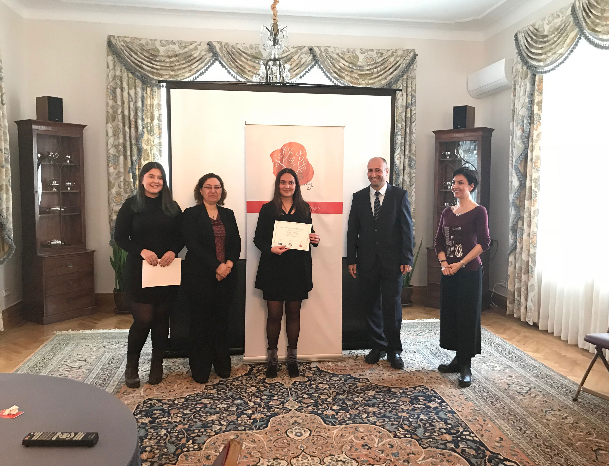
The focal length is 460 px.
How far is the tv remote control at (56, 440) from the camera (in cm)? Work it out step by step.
Edge pixels: (23, 438), (98, 439)
True span across the line of sight ~ 18.7 cm
Span in pixels = sqrt((98 - 23)**2 + (439 - 438)**2) = 75 px
Depth = focal length * true span / span in pixels = 460 * 18.7 / 75 = 114.7 cm
